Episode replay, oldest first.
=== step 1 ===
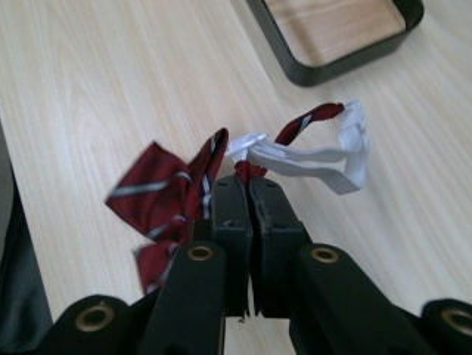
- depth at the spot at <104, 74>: 26.0 cm
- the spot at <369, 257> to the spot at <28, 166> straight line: 26.6 cm
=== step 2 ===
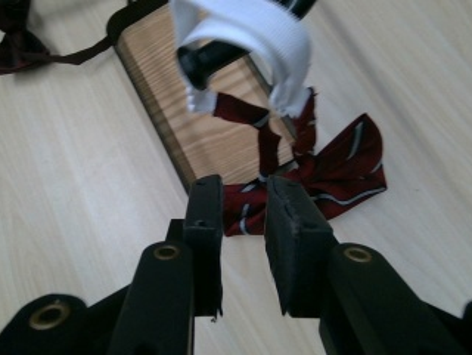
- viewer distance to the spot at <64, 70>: 31.1 cm
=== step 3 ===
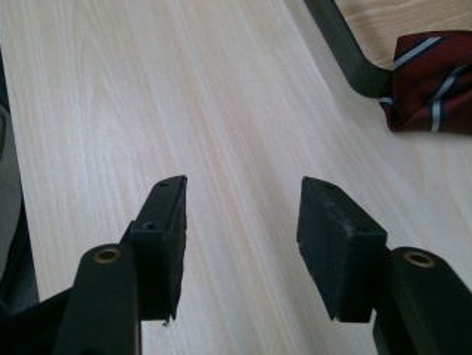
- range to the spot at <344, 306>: 7.7 cm
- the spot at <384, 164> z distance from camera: 19.7 cm
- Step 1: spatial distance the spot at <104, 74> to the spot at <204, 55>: 8.6 cm
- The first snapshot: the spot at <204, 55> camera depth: 26.0 cm
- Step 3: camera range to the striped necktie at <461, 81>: 17.8 cm
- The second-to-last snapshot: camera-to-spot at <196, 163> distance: 27.0 cm
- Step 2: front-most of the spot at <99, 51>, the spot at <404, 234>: the spot at <404, 234>
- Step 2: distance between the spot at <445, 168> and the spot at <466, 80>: 7.7 cm
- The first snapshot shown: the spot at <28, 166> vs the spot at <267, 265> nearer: the spot at <267, 265>
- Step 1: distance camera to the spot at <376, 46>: 23.9 cm
